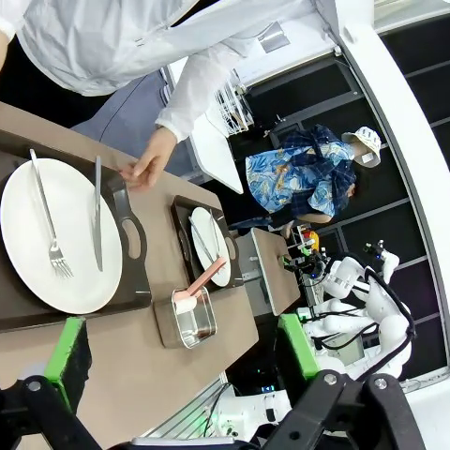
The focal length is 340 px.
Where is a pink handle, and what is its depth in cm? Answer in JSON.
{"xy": [221, 262], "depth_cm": 69.7}
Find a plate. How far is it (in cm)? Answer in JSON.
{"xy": [82, 294], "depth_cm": 50.4}
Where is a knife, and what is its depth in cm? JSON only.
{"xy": [98, 161], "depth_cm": 63.0}
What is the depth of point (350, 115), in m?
4.203
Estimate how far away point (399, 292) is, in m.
3.775
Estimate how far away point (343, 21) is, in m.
3.689
